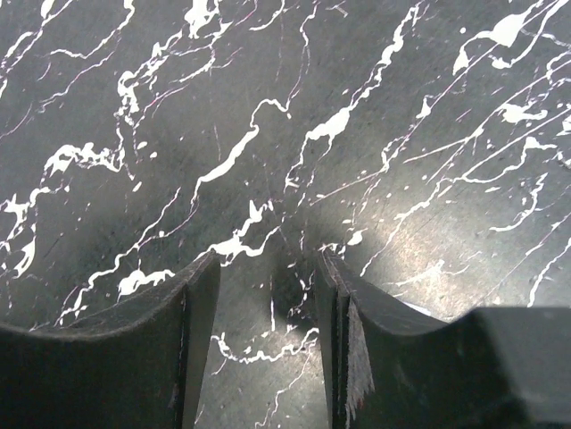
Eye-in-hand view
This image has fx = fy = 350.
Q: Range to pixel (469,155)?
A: 0.192 m
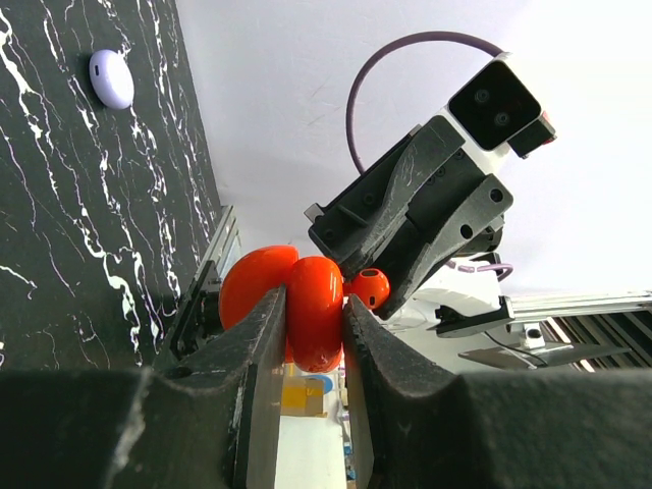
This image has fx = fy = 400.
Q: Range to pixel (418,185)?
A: 0.203 m
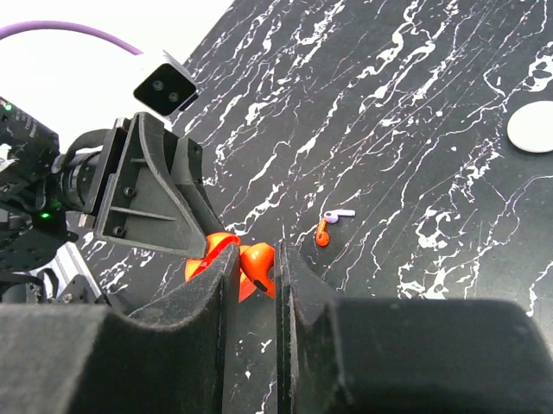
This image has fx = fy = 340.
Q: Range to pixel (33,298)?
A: 0.429 m
